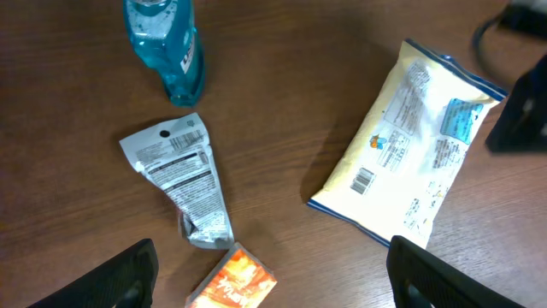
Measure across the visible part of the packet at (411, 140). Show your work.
Real size ~ 21.6 cm
Opposite edges: (363, 231), (454, 60)
Size in the image = sqrt((454 - 363)**2 + (231 - 60)**2) = 194 px
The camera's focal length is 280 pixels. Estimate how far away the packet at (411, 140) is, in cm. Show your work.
Depth = focal length * real size / size in the image = 280 * 21.6 / 194 = 31.2 cm
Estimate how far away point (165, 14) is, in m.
0.164
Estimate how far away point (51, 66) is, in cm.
27.4
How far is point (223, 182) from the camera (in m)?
0.290
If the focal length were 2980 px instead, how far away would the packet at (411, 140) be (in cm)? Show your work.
Depth = focal length * real size / size in the image = 2980 * 21.6 / 194 = 331.8 cm
